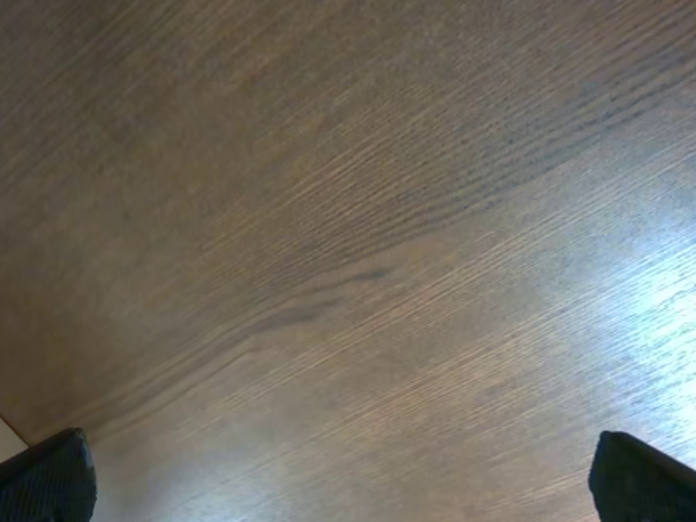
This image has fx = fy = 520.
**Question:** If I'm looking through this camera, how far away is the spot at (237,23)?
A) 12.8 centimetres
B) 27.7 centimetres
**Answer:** B) 27.7 centimetres

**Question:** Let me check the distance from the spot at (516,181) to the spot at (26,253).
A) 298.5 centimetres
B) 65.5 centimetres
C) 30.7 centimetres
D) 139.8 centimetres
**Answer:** C) 30.7 centimetres

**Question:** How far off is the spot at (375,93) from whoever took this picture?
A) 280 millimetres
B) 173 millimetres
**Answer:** A) 280 millimetres

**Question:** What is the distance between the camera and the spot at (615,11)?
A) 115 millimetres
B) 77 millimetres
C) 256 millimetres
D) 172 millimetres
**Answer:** C) 256 millimetres

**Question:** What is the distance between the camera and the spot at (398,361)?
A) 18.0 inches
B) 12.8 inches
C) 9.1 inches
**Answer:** B) 12.8 inches

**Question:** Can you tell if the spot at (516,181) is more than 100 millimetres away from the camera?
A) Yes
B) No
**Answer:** A) Yes

